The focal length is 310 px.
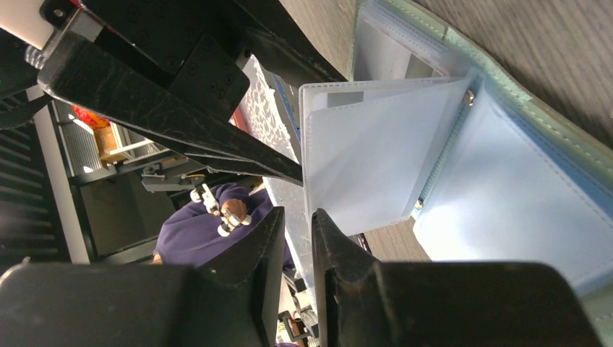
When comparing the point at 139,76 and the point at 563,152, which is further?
the point at 139,76

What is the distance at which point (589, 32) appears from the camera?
0.257 ft

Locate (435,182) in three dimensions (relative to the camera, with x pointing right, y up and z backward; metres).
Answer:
(0.060, -0.002, -0.141)

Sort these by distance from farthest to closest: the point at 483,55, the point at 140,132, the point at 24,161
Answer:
the point at 24,161, the point at 140,132, the point at 483,55

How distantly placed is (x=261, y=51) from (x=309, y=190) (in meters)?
0.081

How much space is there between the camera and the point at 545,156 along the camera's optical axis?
87 millimetres

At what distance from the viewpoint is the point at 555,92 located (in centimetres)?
9.0

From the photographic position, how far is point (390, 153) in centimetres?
13.0

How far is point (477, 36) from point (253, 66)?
39.8 centimetres

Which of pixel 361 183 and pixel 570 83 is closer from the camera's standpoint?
pixel 570 83

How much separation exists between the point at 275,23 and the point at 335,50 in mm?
83

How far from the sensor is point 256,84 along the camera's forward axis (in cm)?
48.6

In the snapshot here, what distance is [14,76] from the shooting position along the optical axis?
156 mm

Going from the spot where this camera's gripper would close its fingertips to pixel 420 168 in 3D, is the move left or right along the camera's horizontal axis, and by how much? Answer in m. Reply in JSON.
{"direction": "right", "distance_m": 0.056}

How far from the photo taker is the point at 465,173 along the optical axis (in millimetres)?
121

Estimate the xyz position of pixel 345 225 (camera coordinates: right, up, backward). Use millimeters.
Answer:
(21, -23, -152)

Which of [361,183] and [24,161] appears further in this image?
[24,161]

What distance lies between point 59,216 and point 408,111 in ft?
14.351

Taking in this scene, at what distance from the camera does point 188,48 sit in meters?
0.150

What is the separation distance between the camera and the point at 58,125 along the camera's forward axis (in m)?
3.672

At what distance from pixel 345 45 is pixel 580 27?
134 millimetres

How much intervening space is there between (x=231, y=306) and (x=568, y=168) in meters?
0.093

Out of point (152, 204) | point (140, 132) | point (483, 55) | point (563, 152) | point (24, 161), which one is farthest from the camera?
point (152, 204)

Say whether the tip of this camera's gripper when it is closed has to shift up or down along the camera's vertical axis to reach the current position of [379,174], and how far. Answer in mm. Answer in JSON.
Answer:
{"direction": "up", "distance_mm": 19}

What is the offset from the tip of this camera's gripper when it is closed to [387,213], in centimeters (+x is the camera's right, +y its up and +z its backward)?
(4.6, 0.0, -1.0)

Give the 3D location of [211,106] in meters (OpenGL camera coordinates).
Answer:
(-0.052, 0.041, -0.179)

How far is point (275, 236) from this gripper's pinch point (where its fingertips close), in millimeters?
42
